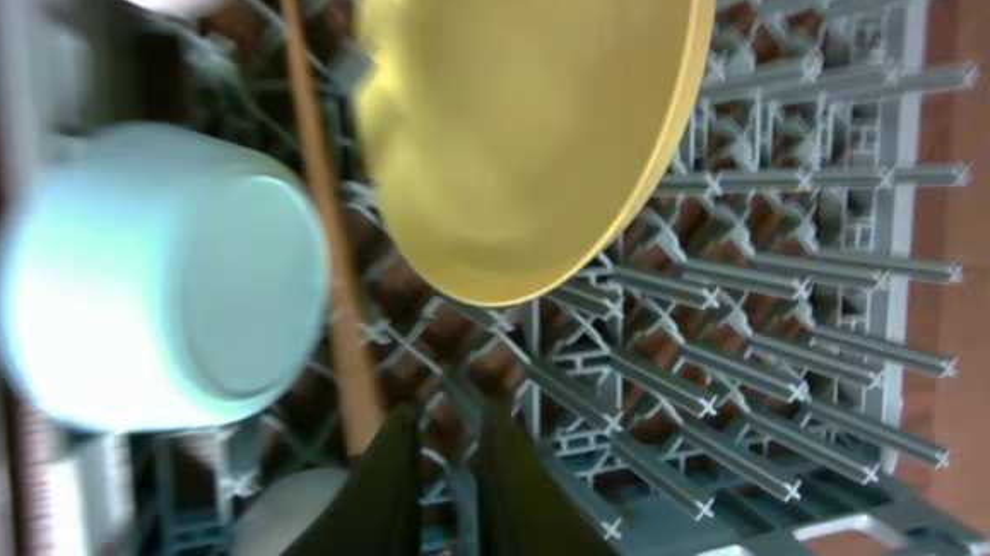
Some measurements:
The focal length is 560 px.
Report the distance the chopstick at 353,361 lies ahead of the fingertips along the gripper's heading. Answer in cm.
11.0 cm
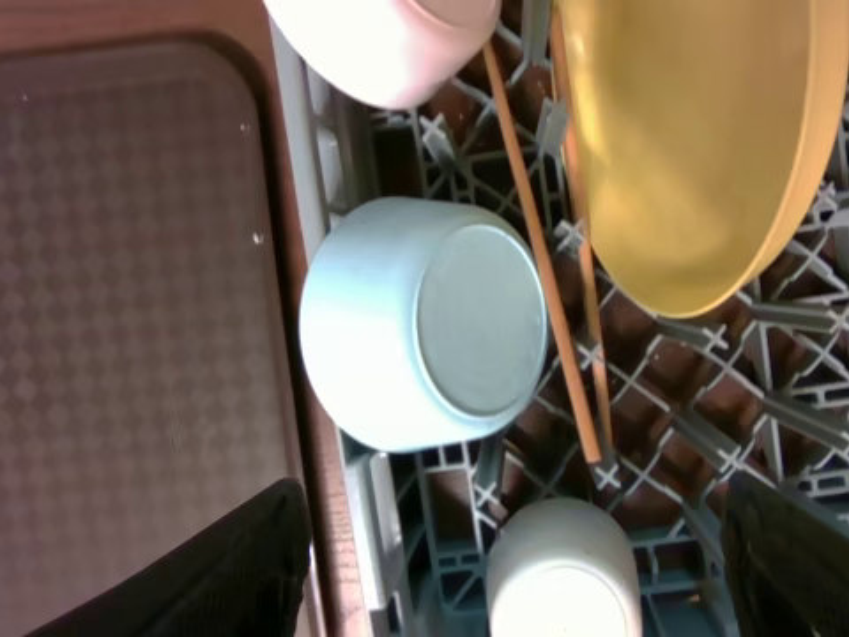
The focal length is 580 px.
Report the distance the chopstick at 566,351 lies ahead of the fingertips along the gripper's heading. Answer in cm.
15.3 cm
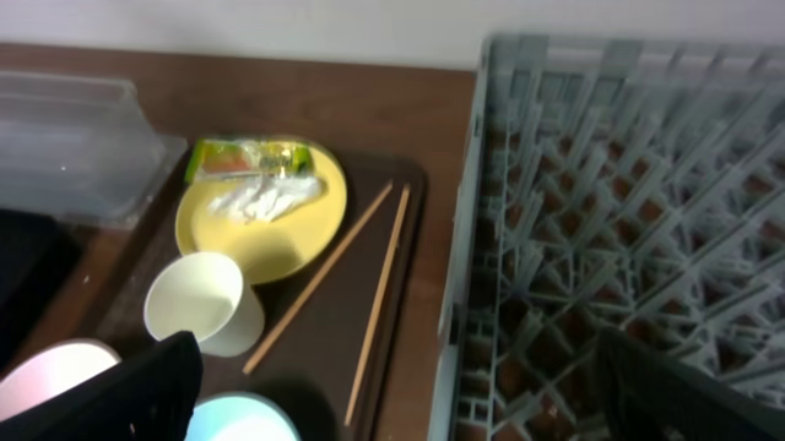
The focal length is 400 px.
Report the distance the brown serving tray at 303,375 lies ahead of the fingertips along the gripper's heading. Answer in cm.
18.5 cm
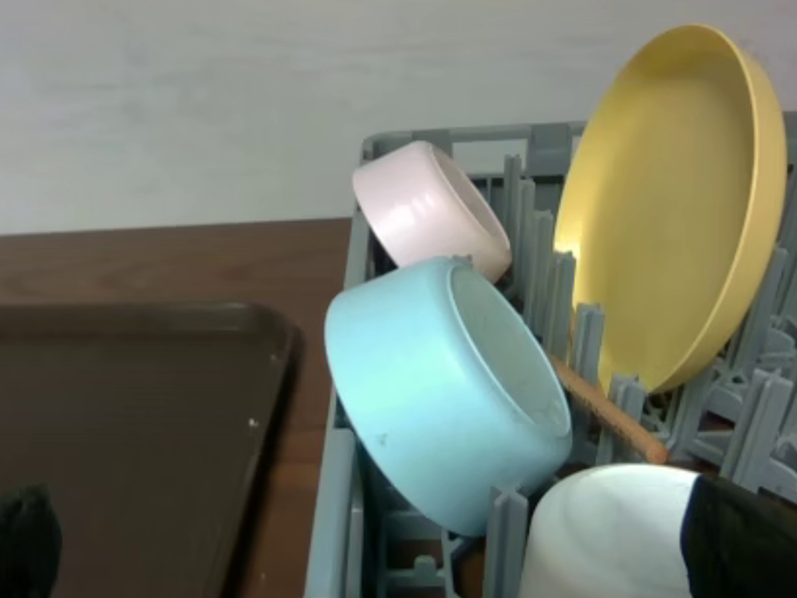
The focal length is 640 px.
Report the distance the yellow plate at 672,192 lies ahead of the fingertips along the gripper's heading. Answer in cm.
24.9 cm
